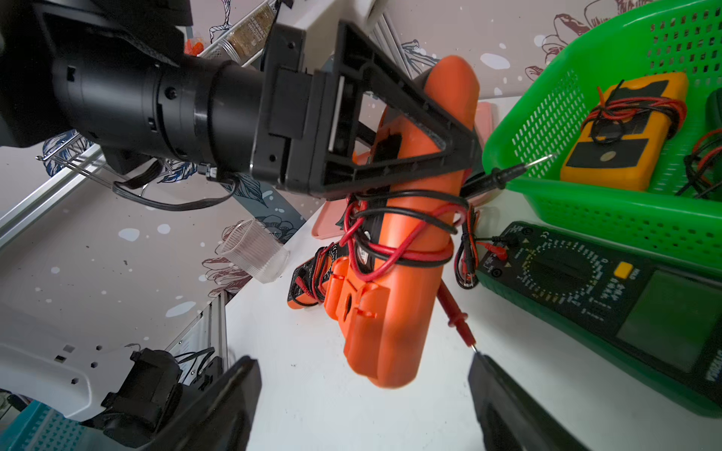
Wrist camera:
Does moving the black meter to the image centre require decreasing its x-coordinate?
yes
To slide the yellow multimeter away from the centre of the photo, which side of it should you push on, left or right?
left
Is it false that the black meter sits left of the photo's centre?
yes
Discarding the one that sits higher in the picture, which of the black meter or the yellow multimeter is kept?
the black meter
